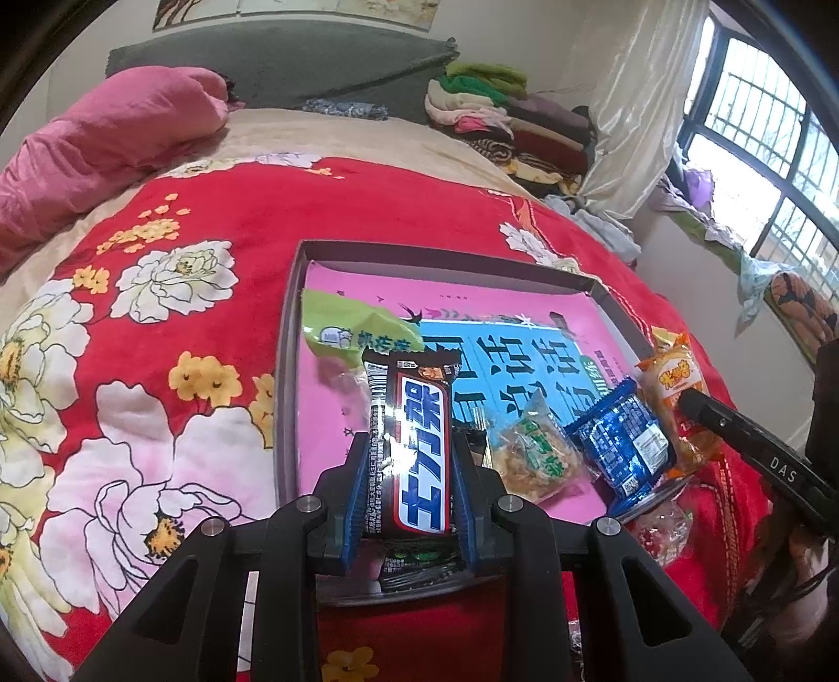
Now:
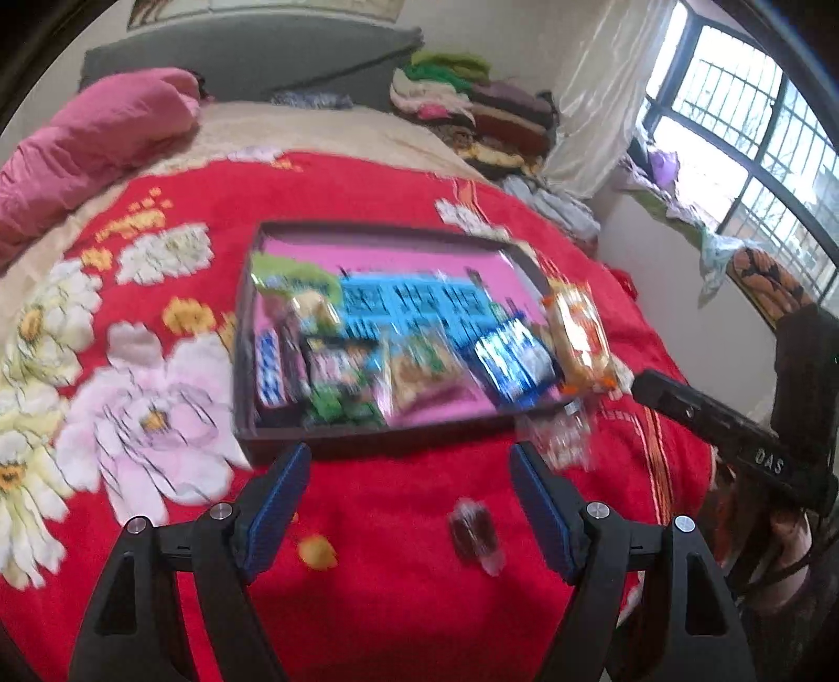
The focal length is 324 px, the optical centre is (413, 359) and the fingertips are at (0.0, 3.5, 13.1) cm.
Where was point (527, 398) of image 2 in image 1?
[641, 491]
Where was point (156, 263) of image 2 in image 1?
[160, 291]
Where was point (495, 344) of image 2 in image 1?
[610, 425]
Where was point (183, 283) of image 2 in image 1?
[194, 324]
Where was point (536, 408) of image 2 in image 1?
[648, 502]
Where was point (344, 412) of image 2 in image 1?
[446, 550]
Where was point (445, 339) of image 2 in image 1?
[552, 419]
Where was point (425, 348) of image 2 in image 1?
[536, 440]
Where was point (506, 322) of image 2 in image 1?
[618, 396]
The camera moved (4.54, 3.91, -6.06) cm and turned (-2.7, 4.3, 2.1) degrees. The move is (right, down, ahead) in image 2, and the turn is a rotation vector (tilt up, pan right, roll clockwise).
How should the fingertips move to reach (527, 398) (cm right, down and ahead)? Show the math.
In image 1: (641, 491)
Lens distortion: too large to triangulate
Estimated depth ≈ 22.1 cm
Right of the camera ≈ 8.2 cm
Down from the camera ≈ 2.8 cm
Offset = (right, down, depth) - fingertips = (8.2, 2.8, 22.1) - (0.0, 3.5, 13.1) = (8.2, -0.7, 9.0) cm
If I closed now, would that point be between the fingertips? no
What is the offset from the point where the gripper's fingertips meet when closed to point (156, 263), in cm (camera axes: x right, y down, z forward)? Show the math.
In image 1: (160, 291)
Lens distortion: too large to triangulate
Estimated depth ≈ 20.9 cm
Right of the camera ≈ -22.6 cm
Down from the camera ≈ -8.4 cm
Offset = (right, down, depth) - fingertips = (-22.6, -8.4, 20.9) - (0.0, 3.5, 13.1) = (-22.6, -11.9, 7.8) cm
If I closed now, would that point be between the fingertips? no
